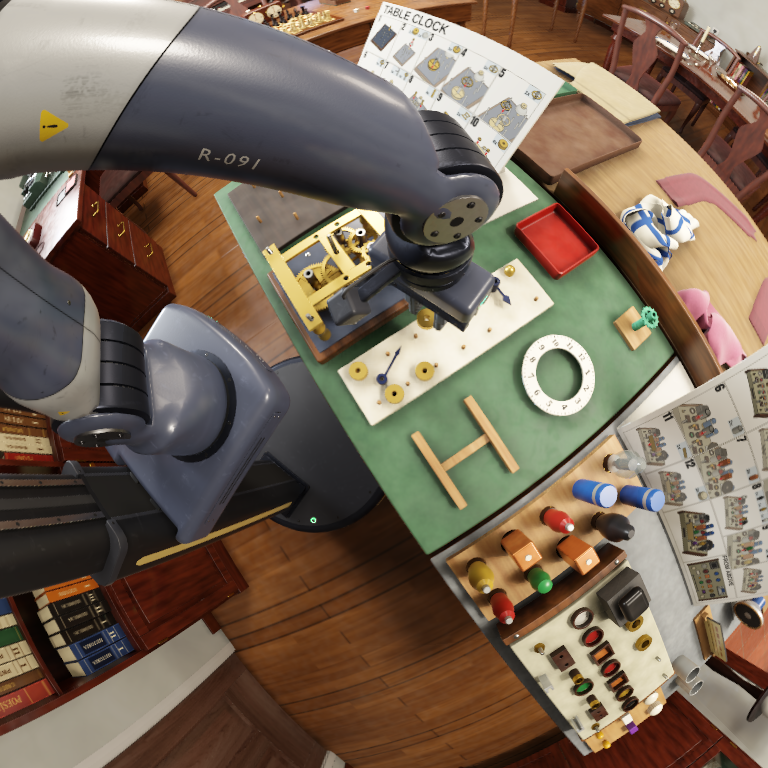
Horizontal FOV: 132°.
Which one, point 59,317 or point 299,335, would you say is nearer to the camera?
point 59,317

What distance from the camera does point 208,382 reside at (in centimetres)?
37.8

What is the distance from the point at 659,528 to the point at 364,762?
193.5cm

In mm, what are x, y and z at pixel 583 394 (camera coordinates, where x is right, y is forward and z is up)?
(281, 413, -15)

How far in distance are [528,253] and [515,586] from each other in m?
0.503

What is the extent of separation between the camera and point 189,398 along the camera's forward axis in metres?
0.345

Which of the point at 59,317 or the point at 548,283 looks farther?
the point at 548,283

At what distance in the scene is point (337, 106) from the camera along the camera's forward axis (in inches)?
3.54

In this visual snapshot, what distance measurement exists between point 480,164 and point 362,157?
67mm

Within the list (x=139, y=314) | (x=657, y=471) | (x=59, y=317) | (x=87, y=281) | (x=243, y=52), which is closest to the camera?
(x=243, y=52)

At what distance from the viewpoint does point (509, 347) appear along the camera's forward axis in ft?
1.489

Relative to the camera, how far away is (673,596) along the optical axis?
34.1cm

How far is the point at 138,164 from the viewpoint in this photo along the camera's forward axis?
0.251 ft

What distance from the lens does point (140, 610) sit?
0.636m

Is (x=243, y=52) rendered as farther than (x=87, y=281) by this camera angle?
No

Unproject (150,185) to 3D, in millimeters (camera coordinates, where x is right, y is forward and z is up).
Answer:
(-1733, 1742, 1473)

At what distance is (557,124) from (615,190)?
21.2 centimetres

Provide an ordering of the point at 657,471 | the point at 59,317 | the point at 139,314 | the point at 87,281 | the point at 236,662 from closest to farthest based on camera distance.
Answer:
1. the point at 59,317
2. the point at 657,471
3. the point at 87,281
4. the point at 236,662
5. the point at 139,314

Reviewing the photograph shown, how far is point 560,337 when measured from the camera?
43.1 cm

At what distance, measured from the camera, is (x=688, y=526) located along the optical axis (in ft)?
1.082

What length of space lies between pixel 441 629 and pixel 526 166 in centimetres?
151.7

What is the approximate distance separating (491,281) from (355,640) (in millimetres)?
1443

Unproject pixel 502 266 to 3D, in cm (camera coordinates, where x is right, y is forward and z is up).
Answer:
(18.5, 47.7, 18.3)
